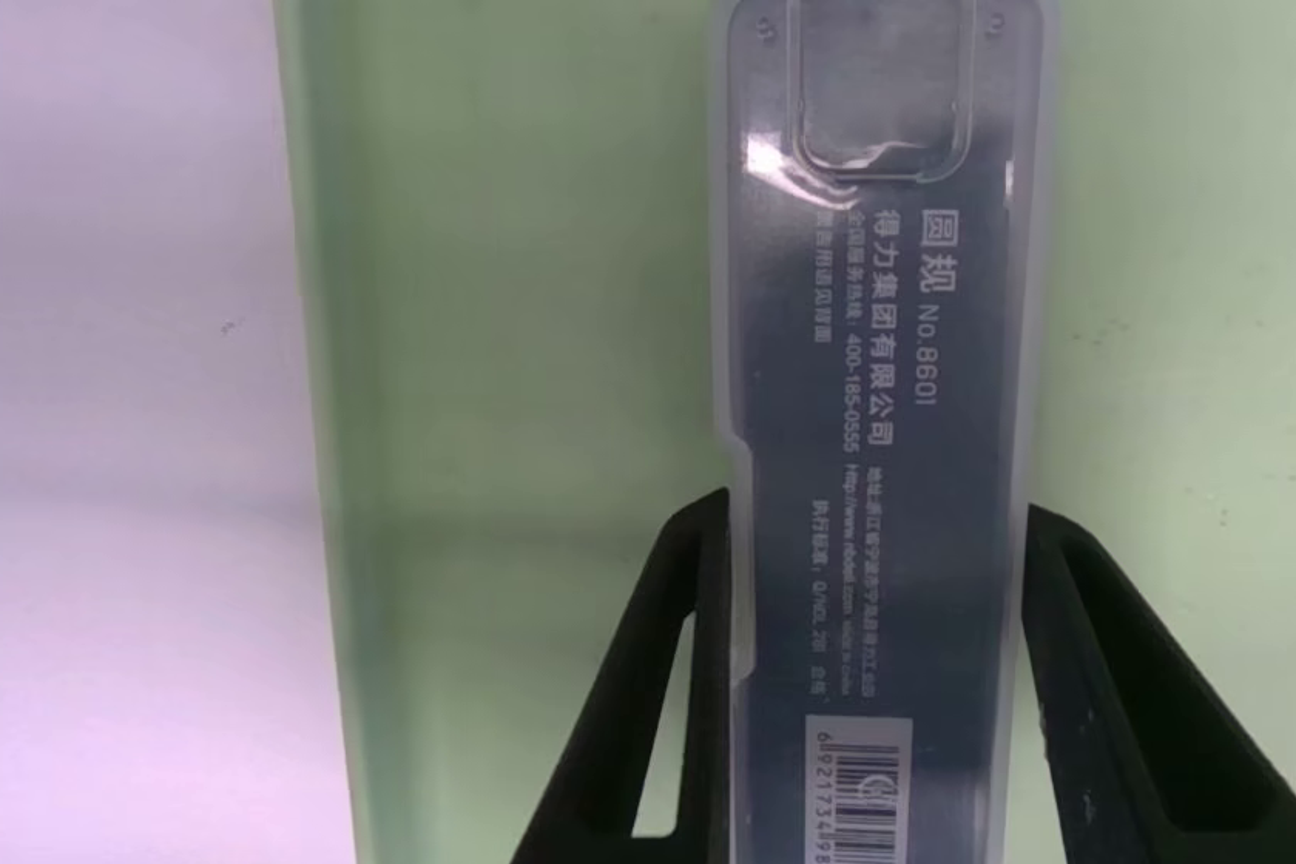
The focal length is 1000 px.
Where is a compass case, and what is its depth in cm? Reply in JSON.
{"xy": [880, 463], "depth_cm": 13.2}
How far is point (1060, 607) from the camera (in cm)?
12.4
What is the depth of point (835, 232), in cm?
12.6
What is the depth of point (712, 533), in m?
0.140
